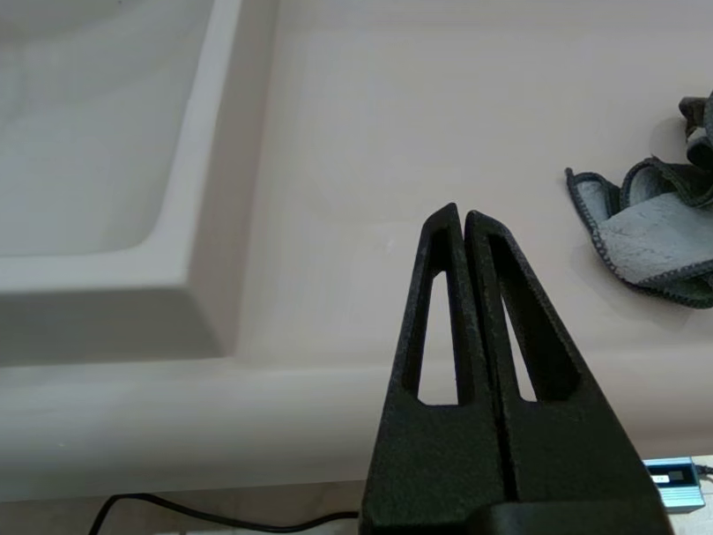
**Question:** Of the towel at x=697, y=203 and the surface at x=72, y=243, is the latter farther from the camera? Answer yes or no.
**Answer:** Yes

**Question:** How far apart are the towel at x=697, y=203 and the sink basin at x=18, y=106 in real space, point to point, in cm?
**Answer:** About 44.3 cm apart.

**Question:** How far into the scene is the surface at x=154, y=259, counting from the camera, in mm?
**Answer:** The surface at x=154, y=259 sits about 213 mm away.

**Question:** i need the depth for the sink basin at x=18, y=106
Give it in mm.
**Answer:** That's 428 mm.

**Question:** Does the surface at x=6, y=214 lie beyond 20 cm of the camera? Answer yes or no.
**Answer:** Yes

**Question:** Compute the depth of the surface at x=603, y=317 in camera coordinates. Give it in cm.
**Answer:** 25.5 cm.

